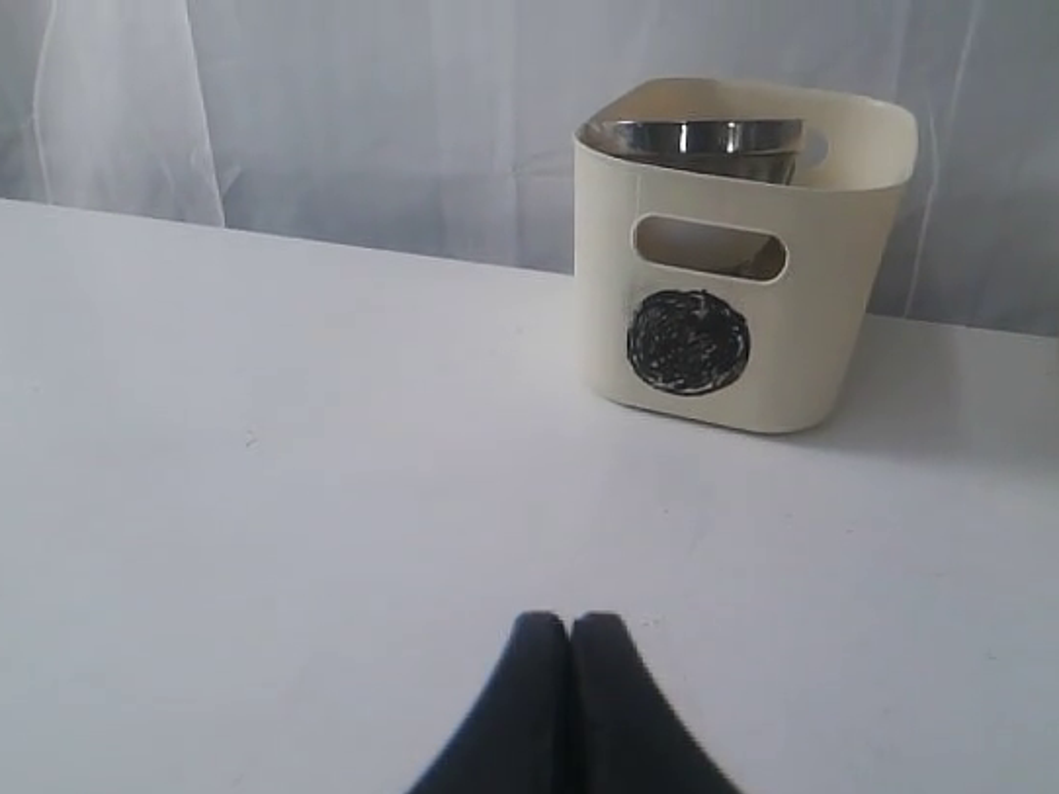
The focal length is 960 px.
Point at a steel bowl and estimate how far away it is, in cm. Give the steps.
Pixel: (757, 151)
Opposite edges: (600, 151), (800, 151)
Size in the image = 800 - 600 = 200 px
Actual size ~ 10.3 cm
Depth = focal length * actual size / size in the image = 960 * 10.3 / 200 = 49.4 cm
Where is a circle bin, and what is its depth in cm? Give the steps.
Pixel: (721, 284)
Opposite edges: (575, 225), (874, 275)
Size in the image = sqrt((874 - 575)**2 + (275 - 225)**2) = 303 px
Actual size ~ 15.4 cm
Depth = focal length * actual size / size in the image = 960 * 15.4 / 303 = 48.8 cm
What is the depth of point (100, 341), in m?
0.590
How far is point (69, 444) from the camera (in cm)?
48.4
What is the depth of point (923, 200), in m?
0.711
